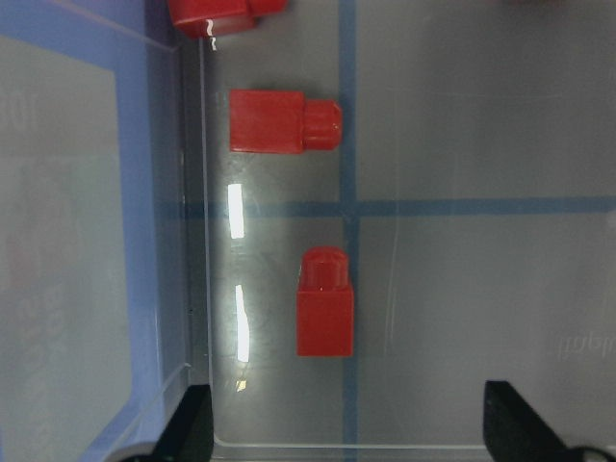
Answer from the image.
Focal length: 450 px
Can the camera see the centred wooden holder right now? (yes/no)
no

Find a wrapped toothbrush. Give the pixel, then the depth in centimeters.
I can't see the wrapped toothbrush here.

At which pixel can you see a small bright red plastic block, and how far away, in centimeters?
[325, 303], 24 cm

